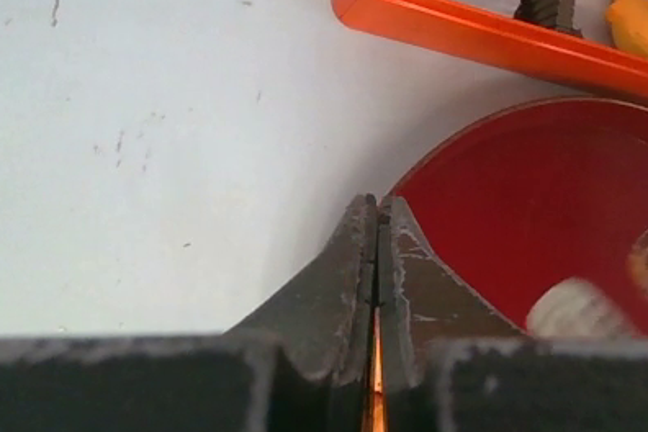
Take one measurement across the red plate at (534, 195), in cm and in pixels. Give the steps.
Physical size ≈ 10.3 cm
Edge pixels: (606, 292), (624, 103)
Size in pixels = √((624 − 606)² + (292 − 103)²) = 190 px
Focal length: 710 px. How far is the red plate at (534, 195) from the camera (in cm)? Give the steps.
Depth = focal length × physical size / size in pixels = 710 × 10.3 / 190 = 38.5 cm
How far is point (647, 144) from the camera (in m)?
0.400
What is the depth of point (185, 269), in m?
0.316
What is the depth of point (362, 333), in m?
0.081
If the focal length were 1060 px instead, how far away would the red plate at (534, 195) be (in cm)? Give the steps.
Depth = focal length × physical size / size in pixels = 1060 × 10.3 / 190 = 57.5 cm
